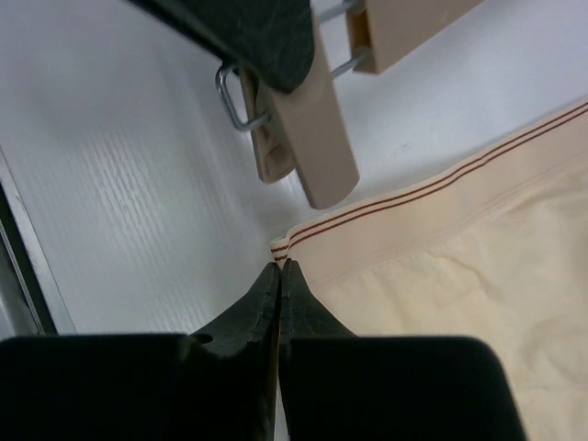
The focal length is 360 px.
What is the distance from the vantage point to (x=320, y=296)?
0.618 feet

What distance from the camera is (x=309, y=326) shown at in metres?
0.08

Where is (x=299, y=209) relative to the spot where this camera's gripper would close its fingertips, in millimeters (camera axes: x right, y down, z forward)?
(7, -26, 40)

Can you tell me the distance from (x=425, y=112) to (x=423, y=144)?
0.71 inches

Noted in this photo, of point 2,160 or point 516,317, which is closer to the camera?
point 2,160

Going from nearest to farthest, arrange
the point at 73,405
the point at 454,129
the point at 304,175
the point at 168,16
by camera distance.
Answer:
the point at 73,405 < the point at 168,16 < the point at 304,175 < the point at 454,129

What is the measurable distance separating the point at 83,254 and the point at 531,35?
27.3 centimetres

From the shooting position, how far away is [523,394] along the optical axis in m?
0.20

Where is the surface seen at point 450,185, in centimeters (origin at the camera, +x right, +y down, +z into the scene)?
(8.6, -2.1, 20.0)

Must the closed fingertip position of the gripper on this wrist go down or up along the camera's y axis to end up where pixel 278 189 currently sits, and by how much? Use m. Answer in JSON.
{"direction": "up", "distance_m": 0.036}

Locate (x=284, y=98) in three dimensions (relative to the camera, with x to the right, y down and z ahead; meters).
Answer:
(-0.003, -0.033, 0.097)

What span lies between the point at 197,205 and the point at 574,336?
226 mm

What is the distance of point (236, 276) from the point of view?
0.604ft

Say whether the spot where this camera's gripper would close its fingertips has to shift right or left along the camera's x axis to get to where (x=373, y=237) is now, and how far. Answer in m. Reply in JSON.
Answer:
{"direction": "right", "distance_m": 0.046}

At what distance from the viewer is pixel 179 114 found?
0.18 meters

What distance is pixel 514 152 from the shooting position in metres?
0.21

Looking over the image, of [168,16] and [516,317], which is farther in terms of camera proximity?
[516,317]

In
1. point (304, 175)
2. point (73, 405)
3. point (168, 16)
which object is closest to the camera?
point (73, 405)

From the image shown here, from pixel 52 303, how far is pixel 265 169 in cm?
12.8

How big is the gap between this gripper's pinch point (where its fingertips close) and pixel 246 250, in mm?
41

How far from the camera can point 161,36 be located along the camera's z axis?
179 mm

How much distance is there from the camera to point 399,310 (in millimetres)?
194

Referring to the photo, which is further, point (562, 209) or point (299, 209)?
point (562, 209)

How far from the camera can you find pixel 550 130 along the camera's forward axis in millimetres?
210

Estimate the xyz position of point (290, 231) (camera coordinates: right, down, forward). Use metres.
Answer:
(-0.003, 0.004, 0.186)

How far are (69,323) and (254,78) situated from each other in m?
0.15

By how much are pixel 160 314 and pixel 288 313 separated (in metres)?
0.11
